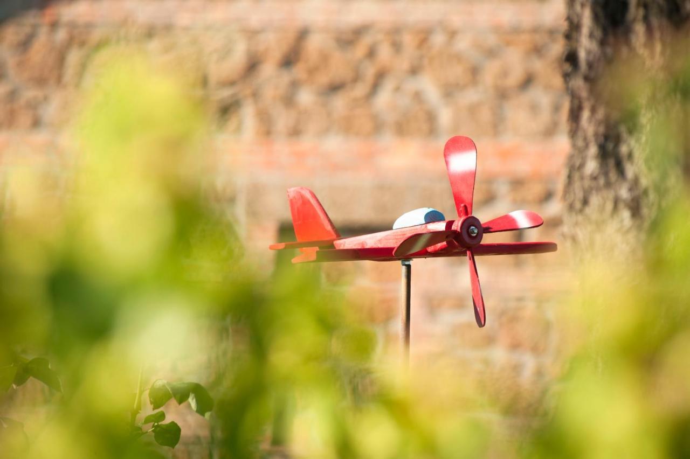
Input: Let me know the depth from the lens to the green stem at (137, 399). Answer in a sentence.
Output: The z-distance from the camera to the green stem at (137, 399) is 1.26 meters.
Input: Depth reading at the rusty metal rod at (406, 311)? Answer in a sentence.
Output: The rusty metal rod at (406, 311) has a depth from the camera of 1.67 meters.
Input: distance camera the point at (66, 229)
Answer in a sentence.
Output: From the viewpoint of this photo, the point at (66, 229) is 1.11 meters away.
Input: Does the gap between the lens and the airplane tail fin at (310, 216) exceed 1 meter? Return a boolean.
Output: true
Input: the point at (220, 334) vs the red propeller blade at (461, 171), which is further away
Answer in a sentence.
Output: When the point at (220, 334) and the red propeller blade at (461, 171) are compared by camera distance, the farther is the red propeller blade at (461, 171).
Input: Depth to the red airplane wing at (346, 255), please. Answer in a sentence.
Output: From where the picture was taken, the red airplane wing at (346, 255) is about 1.67 meters away.
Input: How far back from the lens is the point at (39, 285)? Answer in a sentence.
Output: The estimated depth of the point at (39, 285) from the camera is 1.09 meters.
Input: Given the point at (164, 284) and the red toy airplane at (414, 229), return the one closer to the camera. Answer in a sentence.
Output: Of the point at (164, 284) and the red toy airplane at (414, 229), the camera is closer to the point at (164, 284).
